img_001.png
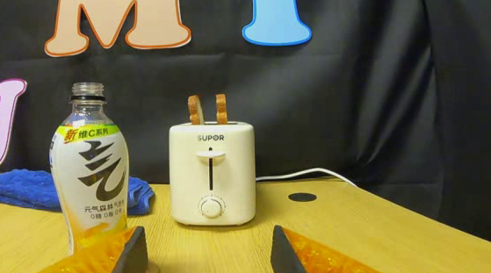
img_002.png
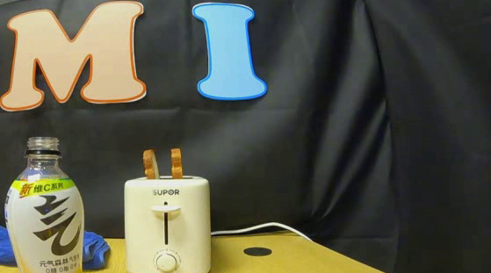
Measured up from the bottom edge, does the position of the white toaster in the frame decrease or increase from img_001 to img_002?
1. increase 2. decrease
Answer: 2.
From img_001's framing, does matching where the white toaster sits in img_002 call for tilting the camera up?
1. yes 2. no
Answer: 1.
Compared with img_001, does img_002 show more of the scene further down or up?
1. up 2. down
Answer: 1.
